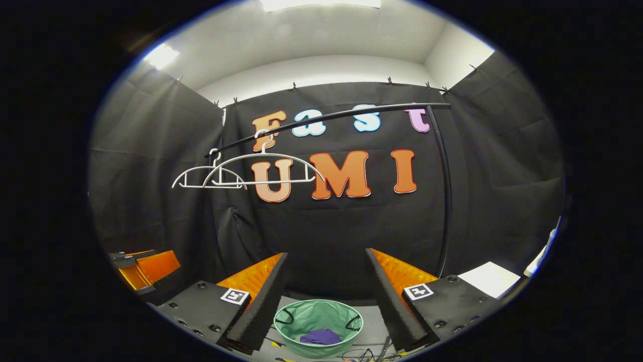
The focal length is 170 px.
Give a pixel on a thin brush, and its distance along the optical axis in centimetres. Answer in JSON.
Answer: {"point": null, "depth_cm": null}
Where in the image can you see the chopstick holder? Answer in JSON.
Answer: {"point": null}
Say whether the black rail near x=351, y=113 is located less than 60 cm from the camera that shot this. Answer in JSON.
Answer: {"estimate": true}
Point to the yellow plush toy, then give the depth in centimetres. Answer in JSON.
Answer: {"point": null, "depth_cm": null}
